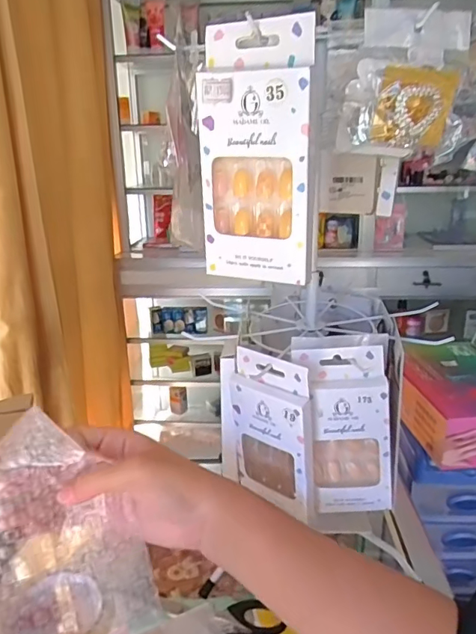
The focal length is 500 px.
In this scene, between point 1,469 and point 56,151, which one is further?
point 56,151

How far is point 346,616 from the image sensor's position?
0.989ft

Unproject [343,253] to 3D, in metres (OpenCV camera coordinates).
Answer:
(0.418, -0.254, 1.964)

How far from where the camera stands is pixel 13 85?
107.9 cm

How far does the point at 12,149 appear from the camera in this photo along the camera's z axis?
1.08m

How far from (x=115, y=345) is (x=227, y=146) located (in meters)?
1.56

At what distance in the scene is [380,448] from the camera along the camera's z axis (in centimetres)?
37.8

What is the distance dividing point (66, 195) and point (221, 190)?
46.97 inches

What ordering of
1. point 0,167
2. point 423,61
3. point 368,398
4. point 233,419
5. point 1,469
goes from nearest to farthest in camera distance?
point 423,61, point 1,469, point 368,398, point 233,419, point 0,167

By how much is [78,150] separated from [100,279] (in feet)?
1.32

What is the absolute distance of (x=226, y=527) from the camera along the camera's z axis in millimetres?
334

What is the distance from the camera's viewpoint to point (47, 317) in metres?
1.27

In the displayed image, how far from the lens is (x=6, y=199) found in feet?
3.61

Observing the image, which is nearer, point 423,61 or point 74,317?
point 423,61

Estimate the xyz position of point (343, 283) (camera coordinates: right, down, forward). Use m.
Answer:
(0.385, -0.121, 1.796)

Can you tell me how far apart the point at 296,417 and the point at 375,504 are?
11.2cm

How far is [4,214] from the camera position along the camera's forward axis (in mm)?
1105

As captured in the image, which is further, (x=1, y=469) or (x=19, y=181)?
(x=19, y=181)

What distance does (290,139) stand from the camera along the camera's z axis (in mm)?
273

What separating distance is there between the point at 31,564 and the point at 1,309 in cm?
93.6

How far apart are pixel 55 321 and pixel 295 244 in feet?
3.65

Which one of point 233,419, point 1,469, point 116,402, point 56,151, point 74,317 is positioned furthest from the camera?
point 116,402

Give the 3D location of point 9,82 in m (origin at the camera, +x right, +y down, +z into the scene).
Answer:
(-0.490, -0.503, 1.069)
